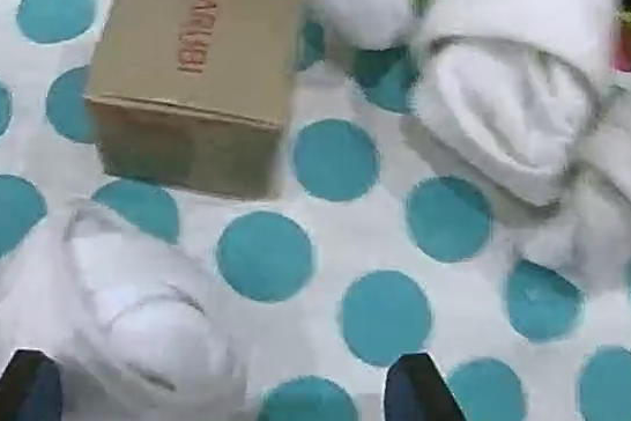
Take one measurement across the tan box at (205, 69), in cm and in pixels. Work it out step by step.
True span: about 4.3 cm
Edges: (94, 53), (292, 83)
Span in the image = sqrt((292 - 94)^2 + (83 - 53)^2) = 200 px
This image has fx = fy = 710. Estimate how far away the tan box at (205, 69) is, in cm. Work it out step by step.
Depth = focal length * true span / span in the image = 710 * 4.3 / 200 = 15.3 cm
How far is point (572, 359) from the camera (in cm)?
16.7
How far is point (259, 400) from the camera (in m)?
0.162
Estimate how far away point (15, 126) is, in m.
0.191
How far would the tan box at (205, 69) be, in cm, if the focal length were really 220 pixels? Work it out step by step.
Depth = focal length * true span / span in the image = 220 * 4.3 / 200 = 4.7 cm
